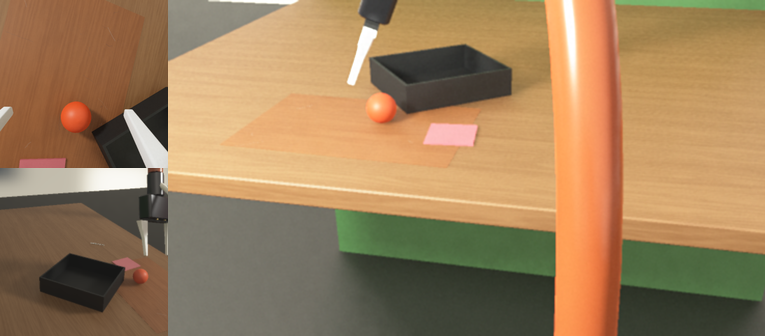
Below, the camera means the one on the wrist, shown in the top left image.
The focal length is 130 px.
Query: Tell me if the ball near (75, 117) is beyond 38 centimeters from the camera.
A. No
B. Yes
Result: A
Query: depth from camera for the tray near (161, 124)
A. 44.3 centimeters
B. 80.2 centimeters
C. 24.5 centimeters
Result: C
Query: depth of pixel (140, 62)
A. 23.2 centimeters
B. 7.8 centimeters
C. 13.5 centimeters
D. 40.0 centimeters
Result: A
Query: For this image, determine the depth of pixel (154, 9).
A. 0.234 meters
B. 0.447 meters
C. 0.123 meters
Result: A
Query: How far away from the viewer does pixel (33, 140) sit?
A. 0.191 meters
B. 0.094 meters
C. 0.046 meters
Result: A
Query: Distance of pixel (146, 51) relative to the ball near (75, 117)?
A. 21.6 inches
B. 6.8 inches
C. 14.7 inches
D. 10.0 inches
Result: B
